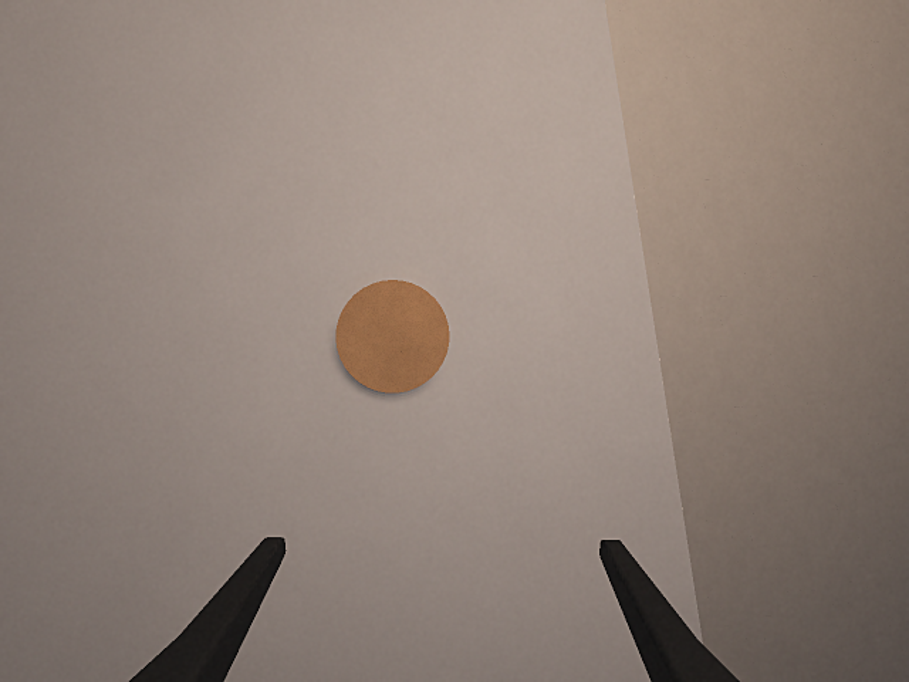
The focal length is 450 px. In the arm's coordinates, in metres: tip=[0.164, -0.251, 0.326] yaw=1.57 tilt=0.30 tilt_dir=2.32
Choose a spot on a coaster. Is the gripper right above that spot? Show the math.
Coaster: pixel (392, 336)
Where the gripper would land: (387, 406)
Offset right in the image ≈ 0.004 m
Offset up in the image ≈ 0.064 m
Image right, in the arm's axes = (cos(yaw), sin(yaw)) = (cos(1.57), sin(1.57)) = (0.001, 1.000)
Image up, in the arm's axes = (-sin(yaw), cos(yaw)) = (-1.000, 0.001)
Move = offset right · image right + offset up · image up = 0.004 · (0.001, 1.000) + 0.064 · (-1.000, 0.001) = (-0.064, 0.004) m
New position = tip + move = (0.164, -0.251) + (-0.064, 0.004) = (0.100, -0.247) m
Length of the move = √((-0.064)² + 0.004²) = 0.064 m
Lined up (within 0.02 m)? 0.064 ≥ 0.02, so no
